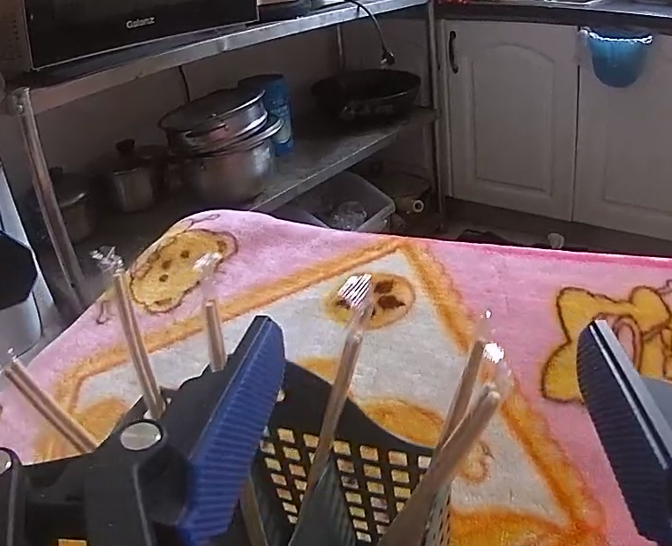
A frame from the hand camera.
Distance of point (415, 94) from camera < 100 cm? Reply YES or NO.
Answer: NO
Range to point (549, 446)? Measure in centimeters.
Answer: 35.8 cm
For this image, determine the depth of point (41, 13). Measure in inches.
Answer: 26.0 in
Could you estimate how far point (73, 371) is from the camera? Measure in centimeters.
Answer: 50.1 cm
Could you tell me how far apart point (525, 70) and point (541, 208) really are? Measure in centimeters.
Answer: 43.3 cm
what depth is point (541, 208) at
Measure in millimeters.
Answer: 1552 mm
